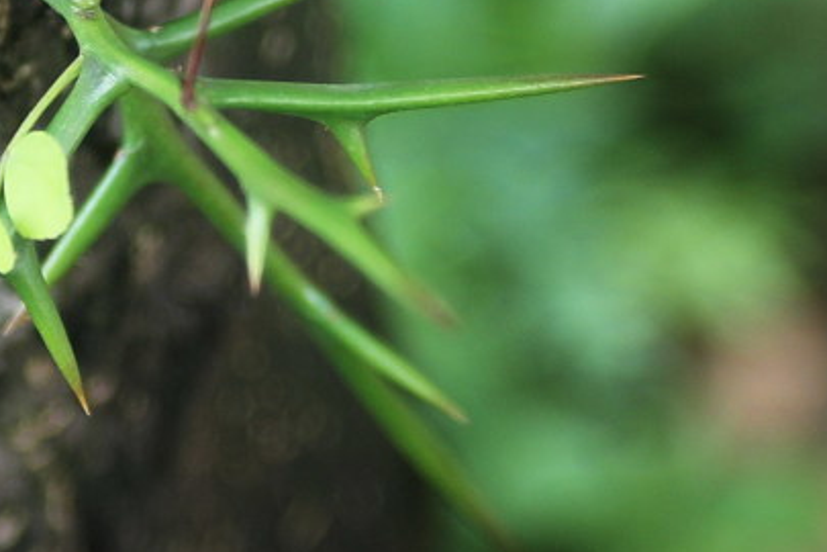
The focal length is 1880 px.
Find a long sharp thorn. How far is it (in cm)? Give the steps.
Pixel: (388, 95)
Edges: (201, 95), (640, 78)
Span in pixels = sqrt((640 - 201)^2 + (95 - 78)^2) = 439 px
True span ≈ 4.0 cm
Distance = focal length * true span / span in pixels = 1880 * 4.0 / 439 = 17.1 cm
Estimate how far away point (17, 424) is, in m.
0.238
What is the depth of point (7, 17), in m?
0.208
